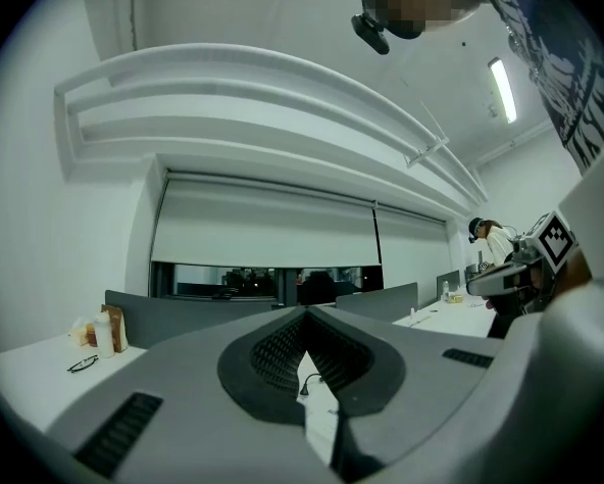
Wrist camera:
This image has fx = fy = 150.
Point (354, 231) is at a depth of 126 centimeters.
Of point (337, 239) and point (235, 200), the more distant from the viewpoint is point (337, 239).
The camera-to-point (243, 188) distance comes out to 100 centimeters.
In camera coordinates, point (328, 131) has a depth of 97 centimeters.
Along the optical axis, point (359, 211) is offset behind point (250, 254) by 39 centimeters.
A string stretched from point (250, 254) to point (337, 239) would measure 65 centimeters.
